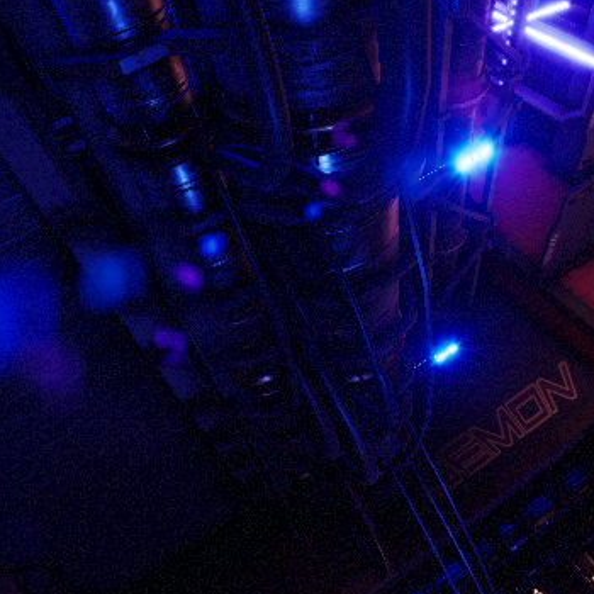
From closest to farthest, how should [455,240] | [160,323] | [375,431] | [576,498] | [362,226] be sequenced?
[362,226]
[160,323]
[375,431]
[455,240]
[576,498]

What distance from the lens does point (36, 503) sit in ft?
33.8

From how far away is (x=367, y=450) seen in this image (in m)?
7.84

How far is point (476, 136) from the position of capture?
68.5 feet

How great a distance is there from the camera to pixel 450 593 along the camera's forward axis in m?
18.4

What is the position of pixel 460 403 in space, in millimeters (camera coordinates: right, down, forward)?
(4954, 3085, 17528)

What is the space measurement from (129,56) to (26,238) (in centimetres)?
320

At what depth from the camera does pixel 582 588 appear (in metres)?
27.7

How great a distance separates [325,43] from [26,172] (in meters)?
3.33

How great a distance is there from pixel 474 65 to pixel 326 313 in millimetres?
6708

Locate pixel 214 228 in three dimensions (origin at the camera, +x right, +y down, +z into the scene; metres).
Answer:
(-0.92, -0.79, 5.88)

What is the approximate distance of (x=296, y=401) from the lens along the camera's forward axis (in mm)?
9057

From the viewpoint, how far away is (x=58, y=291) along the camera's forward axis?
701cm

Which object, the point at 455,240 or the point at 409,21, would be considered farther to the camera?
the point at 455,240

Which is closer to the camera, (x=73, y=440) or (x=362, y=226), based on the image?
(x=362, y=226)

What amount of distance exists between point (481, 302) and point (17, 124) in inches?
681

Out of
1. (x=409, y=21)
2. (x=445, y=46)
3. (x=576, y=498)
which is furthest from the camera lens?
(x=576, y=498)

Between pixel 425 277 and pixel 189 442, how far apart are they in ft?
30.8

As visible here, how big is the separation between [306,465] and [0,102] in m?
9.78

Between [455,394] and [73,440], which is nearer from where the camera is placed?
[73,440]

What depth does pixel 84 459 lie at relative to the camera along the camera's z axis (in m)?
10.1

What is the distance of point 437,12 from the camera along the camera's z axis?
9.60 metres

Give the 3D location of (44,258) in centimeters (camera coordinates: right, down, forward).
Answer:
(-312, -50, 653)
